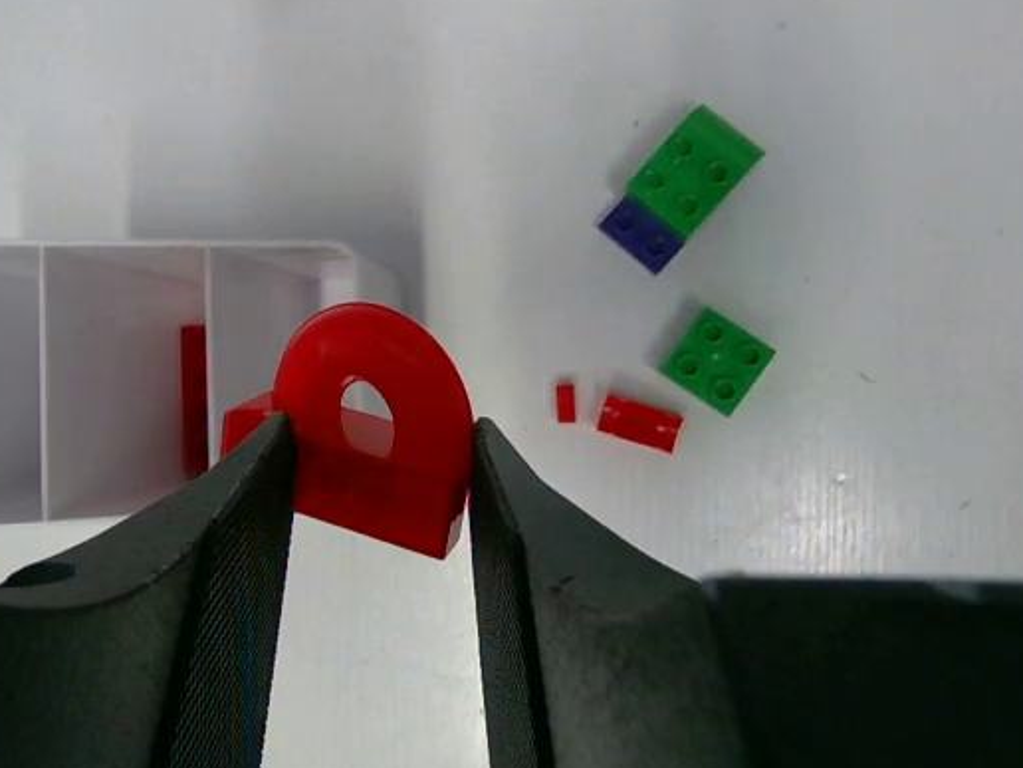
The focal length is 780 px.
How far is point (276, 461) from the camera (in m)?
0.125
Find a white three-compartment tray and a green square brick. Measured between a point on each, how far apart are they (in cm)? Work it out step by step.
White three-compartment tray: at (26, 364), depth ≈ 31.3 cm
Green square brick: at (718, 360), depth ≈ 29.7 cm
Offset in the image plane ≈ 27.4 cm
Depth offset = 31.3 - 29.7 = 1.6 cm
Distance = sqrt(offset in the image plane^2 + depth offset^2) = sqrt(27.4^2 + 1.6^2) = 27.4 cm
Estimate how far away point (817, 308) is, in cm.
30.7
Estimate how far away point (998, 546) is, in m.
0.288
